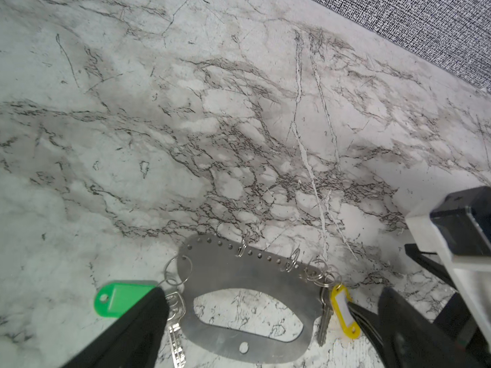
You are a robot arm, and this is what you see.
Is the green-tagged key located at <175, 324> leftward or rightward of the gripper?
For the green-tagged key located at <175, 324>, it's left.

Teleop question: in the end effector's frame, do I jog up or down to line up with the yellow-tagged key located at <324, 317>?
Move the gripper down.

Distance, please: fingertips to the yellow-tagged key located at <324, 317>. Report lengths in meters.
About 0.163 meters straight-line.

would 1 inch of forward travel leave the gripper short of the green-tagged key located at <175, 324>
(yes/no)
yes

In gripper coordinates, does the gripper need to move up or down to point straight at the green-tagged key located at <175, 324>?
It's down in the gripper's frame.

